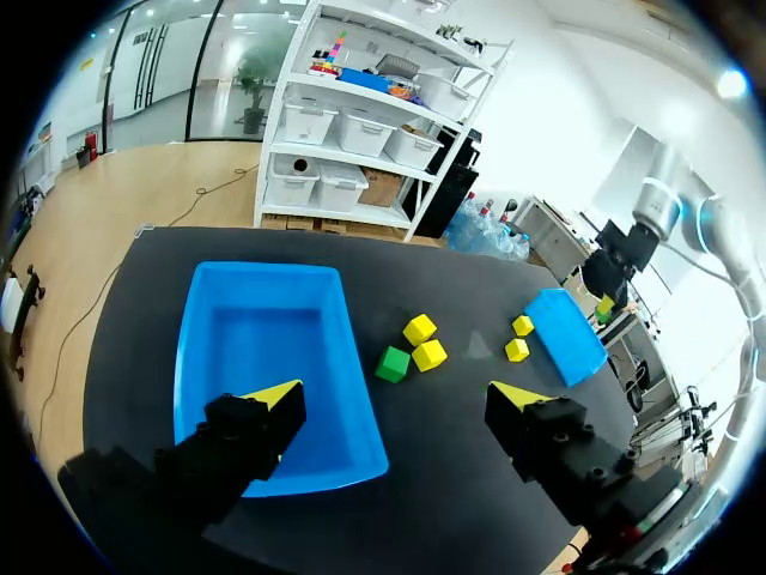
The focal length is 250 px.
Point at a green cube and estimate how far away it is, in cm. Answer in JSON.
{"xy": [391, 368], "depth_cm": 28.5}
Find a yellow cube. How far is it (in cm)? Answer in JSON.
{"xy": [429, 353], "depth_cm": 31.9}
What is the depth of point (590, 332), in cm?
50.1
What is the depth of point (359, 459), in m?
0.204
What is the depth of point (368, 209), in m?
1.696
